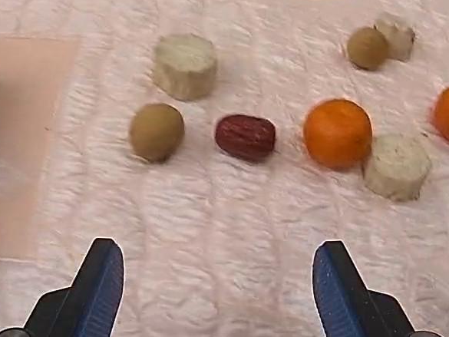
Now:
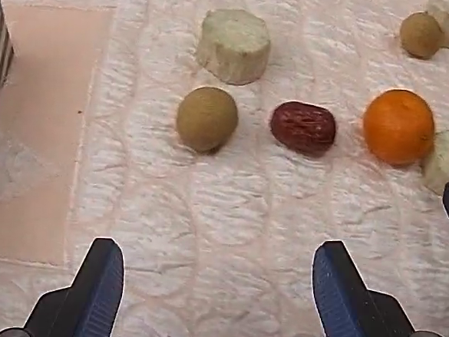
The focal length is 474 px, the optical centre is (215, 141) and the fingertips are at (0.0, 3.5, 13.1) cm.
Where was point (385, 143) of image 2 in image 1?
[322, 148]
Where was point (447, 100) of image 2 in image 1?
[393, 107]
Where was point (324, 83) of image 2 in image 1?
[270, 97]
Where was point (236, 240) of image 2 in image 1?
[180, 237]
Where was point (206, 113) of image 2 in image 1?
[156, 127]
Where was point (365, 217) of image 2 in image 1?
[304, 216]
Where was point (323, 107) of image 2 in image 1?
[265, 118]
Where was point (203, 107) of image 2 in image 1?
[153, 121]
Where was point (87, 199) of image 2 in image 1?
[51, 204]
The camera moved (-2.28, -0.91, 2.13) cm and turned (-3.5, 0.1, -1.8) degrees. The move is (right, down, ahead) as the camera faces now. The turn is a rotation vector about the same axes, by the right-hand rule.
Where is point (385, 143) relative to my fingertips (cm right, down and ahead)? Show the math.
Same point in image 1: (322, 148)
Lens distortion: too large to triangulate
Depth by eye ≈ 18.6 cm
Right of the camera ≈ 7.0 cm
Down from the camera ≈ 0.1 cm
Offset = (right, down, depth) - fingertips = (7.0, 0.1, 18.6) - (0.0, 3.5, 13.1) = (7.0, -3.4, 5.5) cm
Is that point where the fingertips would close? no
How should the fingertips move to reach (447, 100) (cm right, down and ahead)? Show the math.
Same point in image 1: (393, 107)
Lens distortion: too large to triangulate
Depth by eye ≈ 22.6 cm
Right of the camera ≈ 12.2 cm
Down from the camera ≈ -2.1 cm
Offset = (right, down, depth) - fingertips = (12.2, -2.1, 22.6) - (0.0, 3.5, 13.1) = (12.2, -5.6, 9.5) cm
Is that point where the fingertips would close? no
